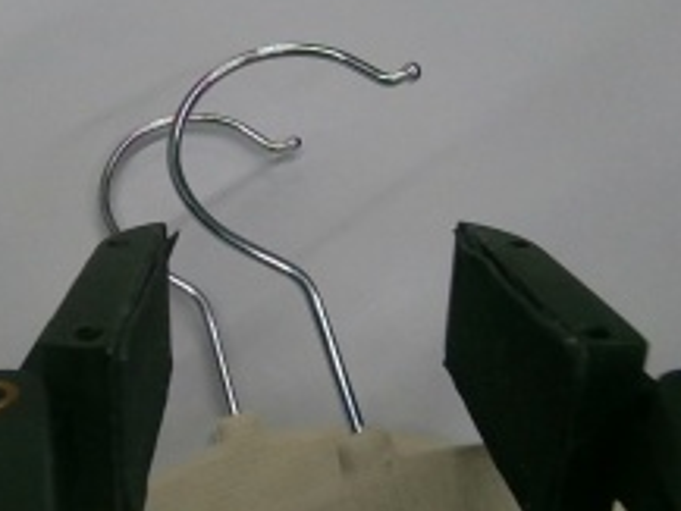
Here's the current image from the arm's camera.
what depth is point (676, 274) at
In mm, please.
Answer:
About 193 millimeters from the camera.
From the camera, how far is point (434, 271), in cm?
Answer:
Looks like 17.2 centimeters.
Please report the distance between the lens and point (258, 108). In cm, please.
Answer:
Its depth is about 18.1 centimeters.
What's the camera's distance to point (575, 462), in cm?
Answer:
It's roughly 7.3 centimeters from the lens.
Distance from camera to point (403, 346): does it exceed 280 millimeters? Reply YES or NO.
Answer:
NO
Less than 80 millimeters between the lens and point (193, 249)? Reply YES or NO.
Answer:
NO
